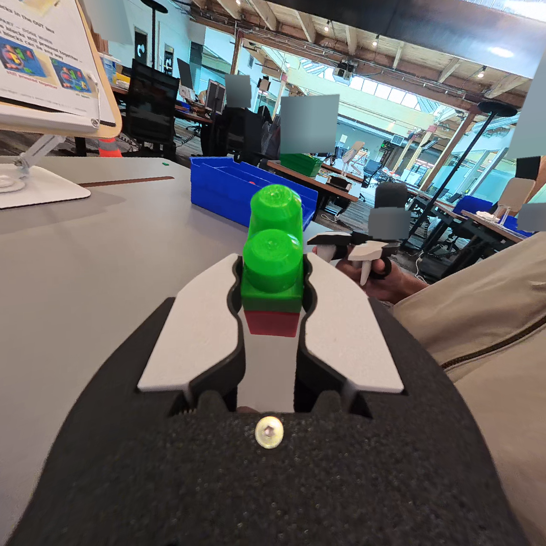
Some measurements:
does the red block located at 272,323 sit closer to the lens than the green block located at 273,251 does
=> no
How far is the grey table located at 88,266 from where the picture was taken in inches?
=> 11.5
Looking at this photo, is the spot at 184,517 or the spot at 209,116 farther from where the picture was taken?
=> spot at 209,116
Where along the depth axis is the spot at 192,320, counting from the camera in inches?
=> 3.2
